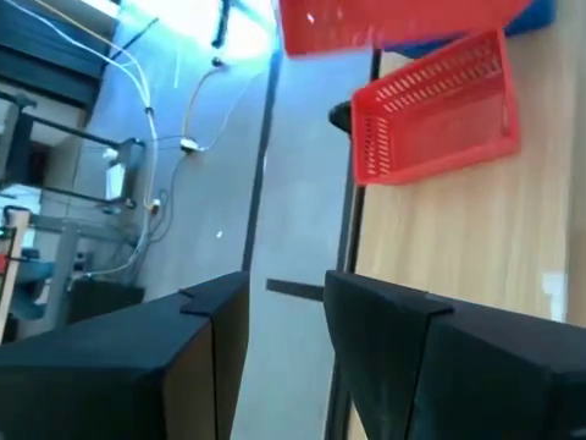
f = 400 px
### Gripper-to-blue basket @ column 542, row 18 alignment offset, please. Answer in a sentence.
You'd go 267 millimetres right and 112 millimetres up.

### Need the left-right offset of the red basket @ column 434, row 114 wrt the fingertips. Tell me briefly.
Roughly 200 millimetres right.

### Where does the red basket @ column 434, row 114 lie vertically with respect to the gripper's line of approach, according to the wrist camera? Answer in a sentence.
You need 20 millimetres up.

